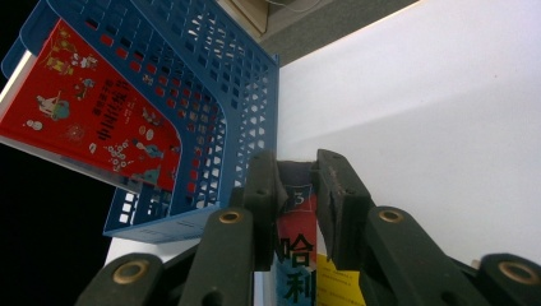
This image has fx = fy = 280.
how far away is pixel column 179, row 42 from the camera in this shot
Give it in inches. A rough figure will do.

~11 inches.

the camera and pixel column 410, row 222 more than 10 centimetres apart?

No.

